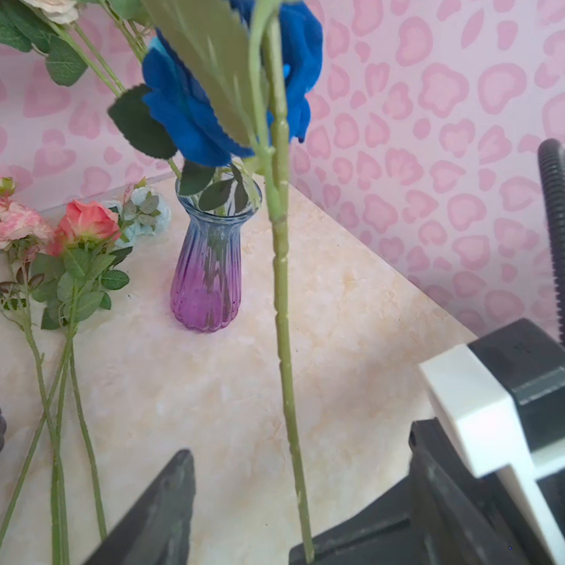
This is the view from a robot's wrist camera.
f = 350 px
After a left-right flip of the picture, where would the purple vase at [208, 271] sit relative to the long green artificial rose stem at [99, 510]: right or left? left
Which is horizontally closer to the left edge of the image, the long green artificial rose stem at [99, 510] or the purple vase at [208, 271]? the long green artificial rose stem
